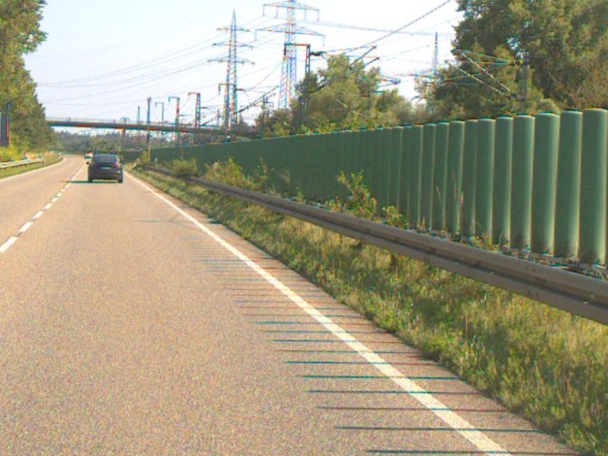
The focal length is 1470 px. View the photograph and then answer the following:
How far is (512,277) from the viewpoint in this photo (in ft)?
43.5

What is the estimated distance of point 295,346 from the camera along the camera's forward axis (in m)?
11.9

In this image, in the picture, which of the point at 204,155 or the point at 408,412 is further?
the point at 204,155

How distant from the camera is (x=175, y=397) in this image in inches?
362

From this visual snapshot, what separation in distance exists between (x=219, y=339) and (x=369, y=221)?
8.14 meters

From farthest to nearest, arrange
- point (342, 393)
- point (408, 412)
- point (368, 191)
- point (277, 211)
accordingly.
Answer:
point (277, 211)
point (368, 191)
point (342, 393)
point (408, 412)

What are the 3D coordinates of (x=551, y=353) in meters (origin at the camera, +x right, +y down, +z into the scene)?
(1.80, 0.87, 11.16)

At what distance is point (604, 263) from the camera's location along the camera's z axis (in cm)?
1197

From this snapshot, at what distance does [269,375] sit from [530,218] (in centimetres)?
456

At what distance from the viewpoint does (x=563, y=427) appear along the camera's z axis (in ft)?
28.5

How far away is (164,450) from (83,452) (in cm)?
43

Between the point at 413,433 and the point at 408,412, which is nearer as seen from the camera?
the point at 413,433

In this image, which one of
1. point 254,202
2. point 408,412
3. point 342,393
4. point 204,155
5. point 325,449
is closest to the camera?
point 325,449

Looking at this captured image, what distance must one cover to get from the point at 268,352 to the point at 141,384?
2.01 meters

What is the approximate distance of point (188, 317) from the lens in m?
13.9

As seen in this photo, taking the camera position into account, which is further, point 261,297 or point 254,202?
point 254,202

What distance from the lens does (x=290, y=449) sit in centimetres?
768

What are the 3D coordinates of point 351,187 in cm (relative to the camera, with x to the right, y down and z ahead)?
(75, -63, 2382)

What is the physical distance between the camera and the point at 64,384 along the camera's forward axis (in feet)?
31.8

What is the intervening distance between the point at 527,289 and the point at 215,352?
9.80 ft

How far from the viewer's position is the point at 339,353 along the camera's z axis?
11691 mm

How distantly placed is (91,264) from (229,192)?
22.9 metres

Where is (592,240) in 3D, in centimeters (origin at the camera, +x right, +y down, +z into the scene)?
(229, 8, 1212)
